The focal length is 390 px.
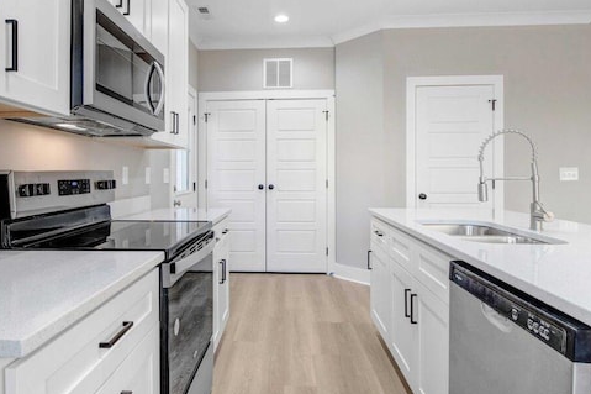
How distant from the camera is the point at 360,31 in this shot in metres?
4.21

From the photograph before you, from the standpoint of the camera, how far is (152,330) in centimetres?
123

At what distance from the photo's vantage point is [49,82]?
3.71ft

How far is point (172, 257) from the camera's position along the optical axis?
1.35 meters

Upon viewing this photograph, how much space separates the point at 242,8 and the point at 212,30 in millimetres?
668

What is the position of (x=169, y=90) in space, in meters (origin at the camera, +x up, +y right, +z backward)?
(0.65, -0.78, -2.33)

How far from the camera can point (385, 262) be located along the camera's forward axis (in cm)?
247

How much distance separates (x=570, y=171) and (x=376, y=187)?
1.92 meters

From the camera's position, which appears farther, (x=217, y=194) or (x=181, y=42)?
(x=217, y=194)

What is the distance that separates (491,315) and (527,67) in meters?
3.82

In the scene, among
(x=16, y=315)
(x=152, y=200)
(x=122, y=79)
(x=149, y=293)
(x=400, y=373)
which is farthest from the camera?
(x=152, y=200)

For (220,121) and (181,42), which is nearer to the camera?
(181,42)

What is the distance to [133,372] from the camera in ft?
3.54

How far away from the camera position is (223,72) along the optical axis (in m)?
4.56

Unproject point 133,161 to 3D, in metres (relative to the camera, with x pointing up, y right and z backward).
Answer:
(0.25, -1.11, -2.58)

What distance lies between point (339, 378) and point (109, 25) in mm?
2117

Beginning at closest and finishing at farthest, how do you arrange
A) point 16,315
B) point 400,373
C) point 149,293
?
1. point 16,315
2. point 149,293
3. point 400,373

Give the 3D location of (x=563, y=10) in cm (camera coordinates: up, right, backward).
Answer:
(183, 260, -400)

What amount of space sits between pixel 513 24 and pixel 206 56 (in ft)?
10.8

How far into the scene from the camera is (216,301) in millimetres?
2343

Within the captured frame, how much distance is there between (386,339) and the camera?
97.6 inches

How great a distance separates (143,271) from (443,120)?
370 centimetres
